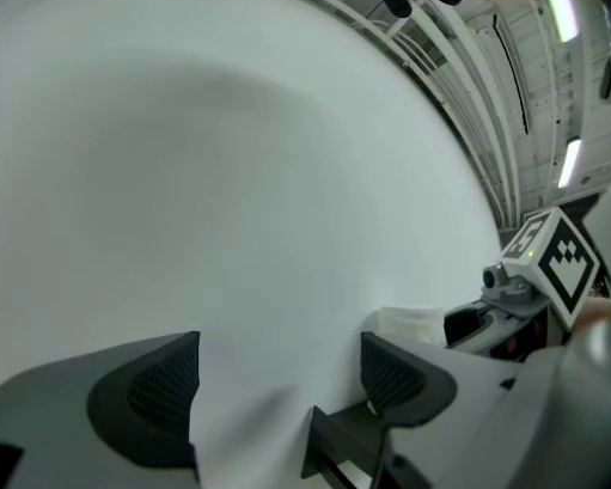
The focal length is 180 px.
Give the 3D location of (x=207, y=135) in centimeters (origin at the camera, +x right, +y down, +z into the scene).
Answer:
(-7.9, -9.2, 12.4)

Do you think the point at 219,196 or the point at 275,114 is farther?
the point at 275,114

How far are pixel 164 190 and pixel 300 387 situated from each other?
18.8 cm

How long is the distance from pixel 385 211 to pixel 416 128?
1.309 ft

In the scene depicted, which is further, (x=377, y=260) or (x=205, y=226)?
(x=377, y=260)

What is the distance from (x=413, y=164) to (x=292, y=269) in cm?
35.6

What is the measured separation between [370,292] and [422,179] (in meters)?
0.306

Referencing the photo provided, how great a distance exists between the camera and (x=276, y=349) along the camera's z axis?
124mm

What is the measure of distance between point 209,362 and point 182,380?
0.165ft

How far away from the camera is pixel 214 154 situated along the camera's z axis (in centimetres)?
12.5

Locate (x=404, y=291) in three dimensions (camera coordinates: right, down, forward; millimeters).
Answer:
(134, 61, 227)

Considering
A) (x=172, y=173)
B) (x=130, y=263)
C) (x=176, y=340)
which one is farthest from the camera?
(x=172, y=173)

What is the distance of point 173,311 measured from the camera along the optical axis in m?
0.092

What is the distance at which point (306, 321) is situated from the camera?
0.142 meters

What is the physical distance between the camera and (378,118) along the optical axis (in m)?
0.303

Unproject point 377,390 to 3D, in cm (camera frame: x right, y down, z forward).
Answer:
(3.5, 6.6, 6.7)

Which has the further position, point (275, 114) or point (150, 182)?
point (275, 114)

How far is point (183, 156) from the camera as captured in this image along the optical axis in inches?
4.37

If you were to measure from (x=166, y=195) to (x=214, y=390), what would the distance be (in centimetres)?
14.1

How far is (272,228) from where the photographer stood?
0.460 feet

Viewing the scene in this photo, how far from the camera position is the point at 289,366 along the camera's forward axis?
127 millimetres

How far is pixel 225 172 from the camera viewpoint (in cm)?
12.8

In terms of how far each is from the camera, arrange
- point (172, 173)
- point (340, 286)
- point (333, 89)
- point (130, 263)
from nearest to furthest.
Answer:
point (130, 263) < point (172, 173) < point (340, 286) < point (333, 89)
